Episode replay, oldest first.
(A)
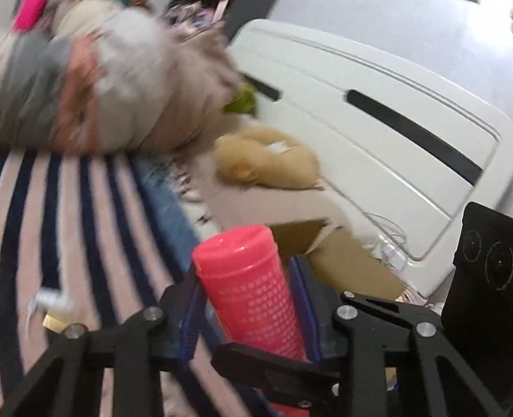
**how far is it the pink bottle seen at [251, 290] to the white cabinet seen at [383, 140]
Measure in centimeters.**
80

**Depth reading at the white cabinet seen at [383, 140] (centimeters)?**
75

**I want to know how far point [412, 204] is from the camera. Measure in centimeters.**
67

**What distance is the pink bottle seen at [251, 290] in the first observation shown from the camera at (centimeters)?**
10

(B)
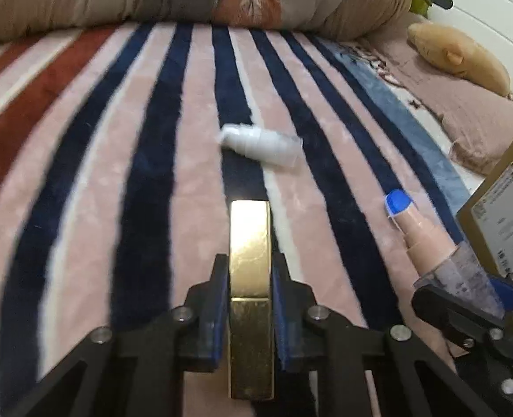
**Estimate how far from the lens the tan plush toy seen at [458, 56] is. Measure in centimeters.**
33

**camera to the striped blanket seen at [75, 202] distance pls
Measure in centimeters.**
14

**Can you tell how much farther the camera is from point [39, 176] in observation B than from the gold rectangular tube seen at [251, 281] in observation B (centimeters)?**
3

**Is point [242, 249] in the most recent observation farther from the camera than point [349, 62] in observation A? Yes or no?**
no

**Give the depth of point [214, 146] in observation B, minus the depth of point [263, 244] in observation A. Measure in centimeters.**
11

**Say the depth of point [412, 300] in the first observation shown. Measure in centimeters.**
59

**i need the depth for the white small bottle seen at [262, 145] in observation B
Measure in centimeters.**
19

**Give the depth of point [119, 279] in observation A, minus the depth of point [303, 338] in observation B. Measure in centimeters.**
27

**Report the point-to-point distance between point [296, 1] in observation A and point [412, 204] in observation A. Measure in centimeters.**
129

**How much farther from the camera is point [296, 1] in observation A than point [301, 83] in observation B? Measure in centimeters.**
87

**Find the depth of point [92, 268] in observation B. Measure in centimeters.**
12

